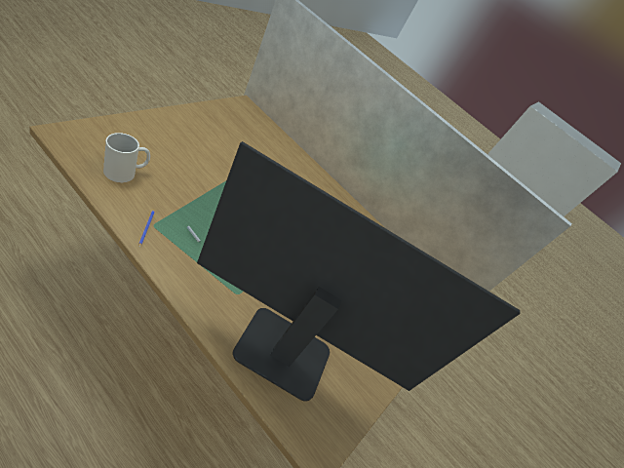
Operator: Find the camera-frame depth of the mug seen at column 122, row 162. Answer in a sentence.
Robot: In this image, the depth of the mug seen at column 122, row 162 is roughly 1.120 m.
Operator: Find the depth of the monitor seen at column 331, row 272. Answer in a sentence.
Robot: In this image, the depth of the monitor seen at column 331, row 272 is roughly 0.806 m.
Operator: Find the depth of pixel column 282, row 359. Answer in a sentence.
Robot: In this image, the depth of pixel column 282, row 359 is roughly 0.991 m.
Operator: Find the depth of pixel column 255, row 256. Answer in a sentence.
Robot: In this image, the depth of pixel column 255, row 256 is roughly 0.853 m.
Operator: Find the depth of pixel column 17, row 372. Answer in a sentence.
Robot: In this image, the depth of pixel column 17, row 372 is roughly 1.391 m.
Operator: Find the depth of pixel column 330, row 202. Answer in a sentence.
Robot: In this image, the depth of pixel column 330, row 202 is roughly 0.710 m.
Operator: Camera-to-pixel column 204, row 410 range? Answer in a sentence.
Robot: Relative to the camera, pixel column 204, row 410 sits at a depth of 1.554 m.
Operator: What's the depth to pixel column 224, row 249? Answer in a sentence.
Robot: In this image, the depth of pixel column 224, row 249 is roughly 0.872 m.
